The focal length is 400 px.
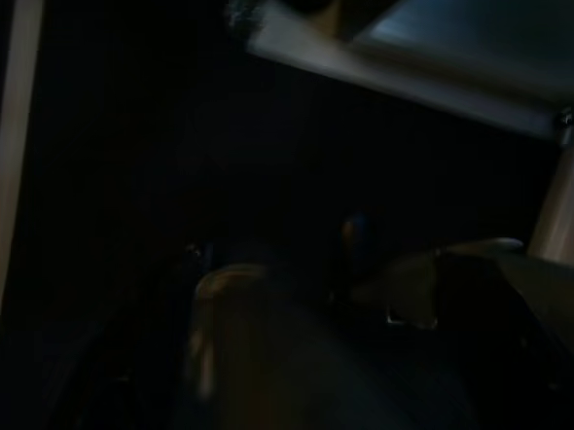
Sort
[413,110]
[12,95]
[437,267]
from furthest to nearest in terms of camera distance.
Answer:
[413,110]
[12,95]
[437,267]

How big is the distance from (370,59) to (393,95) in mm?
73

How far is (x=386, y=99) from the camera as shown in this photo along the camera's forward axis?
675 millimetres

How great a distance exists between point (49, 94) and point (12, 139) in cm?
8.0

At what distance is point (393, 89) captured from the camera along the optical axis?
675mm

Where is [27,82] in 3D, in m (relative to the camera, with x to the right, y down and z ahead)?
(-0.358, -0.184, 0.549)

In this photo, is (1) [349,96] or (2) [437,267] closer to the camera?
(2) [437,267]

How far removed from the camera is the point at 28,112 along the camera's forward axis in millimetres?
552

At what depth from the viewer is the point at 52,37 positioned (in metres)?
0.552

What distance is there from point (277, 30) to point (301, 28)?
3.9 centimetres

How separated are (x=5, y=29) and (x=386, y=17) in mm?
519

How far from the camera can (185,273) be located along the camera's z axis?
0.302 ft

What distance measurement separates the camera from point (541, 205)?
77.9 centimetres

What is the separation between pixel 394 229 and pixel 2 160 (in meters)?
0.612

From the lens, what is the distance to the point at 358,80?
660 mm

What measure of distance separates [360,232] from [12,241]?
53.1 centimetres

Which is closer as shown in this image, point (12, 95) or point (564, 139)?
point (12, 95)

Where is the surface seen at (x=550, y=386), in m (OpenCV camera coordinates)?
(0.044, 0.029, 0.064)

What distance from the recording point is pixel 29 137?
1.822 ft

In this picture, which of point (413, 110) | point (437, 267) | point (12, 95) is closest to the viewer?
point (437, 267)

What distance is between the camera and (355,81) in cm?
65.9

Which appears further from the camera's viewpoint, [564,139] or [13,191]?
[564,139]

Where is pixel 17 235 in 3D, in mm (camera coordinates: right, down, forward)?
(-383, 30, 562)
